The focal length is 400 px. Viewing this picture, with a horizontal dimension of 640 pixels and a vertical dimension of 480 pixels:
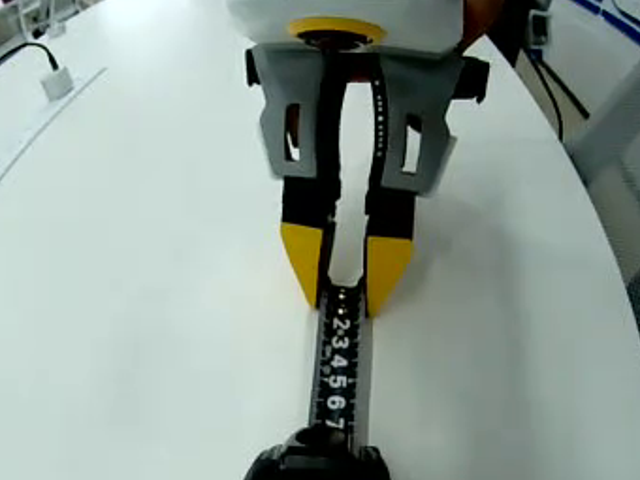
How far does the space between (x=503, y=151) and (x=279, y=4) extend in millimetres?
268

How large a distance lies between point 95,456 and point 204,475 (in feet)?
0.205

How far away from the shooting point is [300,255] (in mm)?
200

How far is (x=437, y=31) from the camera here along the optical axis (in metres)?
0.107

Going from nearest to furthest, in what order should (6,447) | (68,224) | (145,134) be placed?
(6,447) < (68,224) < (145,134)

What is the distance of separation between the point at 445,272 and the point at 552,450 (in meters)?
0.118

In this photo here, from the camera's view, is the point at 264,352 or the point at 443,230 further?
the point at 443,230

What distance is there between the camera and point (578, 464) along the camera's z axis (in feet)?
0.478

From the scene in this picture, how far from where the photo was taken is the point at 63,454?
15.5 centimetres

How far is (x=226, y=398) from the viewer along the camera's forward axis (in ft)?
0.584

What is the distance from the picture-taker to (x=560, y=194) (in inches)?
10.99

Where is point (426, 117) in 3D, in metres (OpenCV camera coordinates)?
(0.044, -0.053, 0.159)

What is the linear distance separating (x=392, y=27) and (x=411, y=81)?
4.9cm

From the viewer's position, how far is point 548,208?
0.877ft

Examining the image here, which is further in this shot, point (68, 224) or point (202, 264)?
point (68, 224)

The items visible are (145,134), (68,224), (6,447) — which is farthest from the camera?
(145,134)

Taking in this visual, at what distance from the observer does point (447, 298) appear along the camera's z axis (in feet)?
0.702

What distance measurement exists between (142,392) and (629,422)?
27.3 cm

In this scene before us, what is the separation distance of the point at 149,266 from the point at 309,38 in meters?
0.175

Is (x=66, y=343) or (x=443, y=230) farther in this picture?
(x=443, y=230)

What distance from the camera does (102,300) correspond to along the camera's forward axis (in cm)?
22.0

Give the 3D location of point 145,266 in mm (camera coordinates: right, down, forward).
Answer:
(-110, 13, 236)

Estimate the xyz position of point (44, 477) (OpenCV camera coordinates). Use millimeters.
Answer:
(-150, 115, 145)
